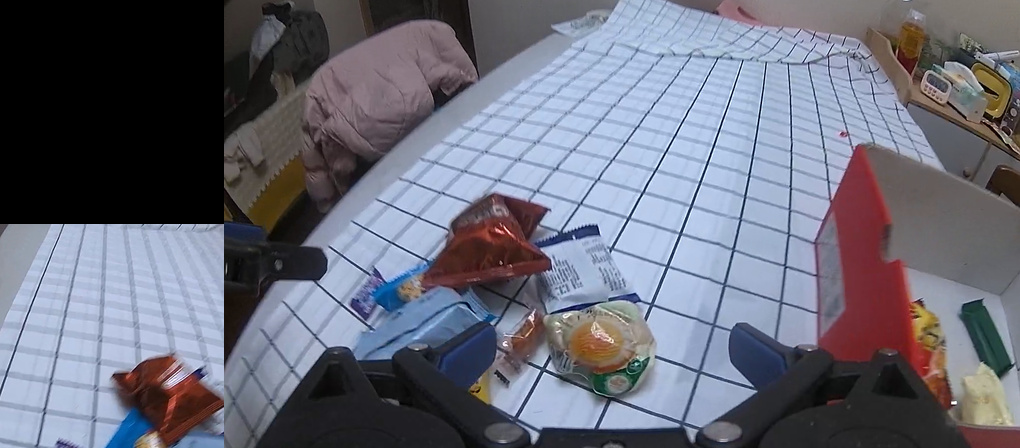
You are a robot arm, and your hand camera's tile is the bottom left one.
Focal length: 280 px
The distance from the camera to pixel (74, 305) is 39.1 centimetres.
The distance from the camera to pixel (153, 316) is 40.8 centimetres.
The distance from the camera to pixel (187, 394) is 24.1 centimetres.
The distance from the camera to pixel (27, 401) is 26.1 centimetres.
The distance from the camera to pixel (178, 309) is 43.7 centimetres.
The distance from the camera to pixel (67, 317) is 36.8 centimetres.
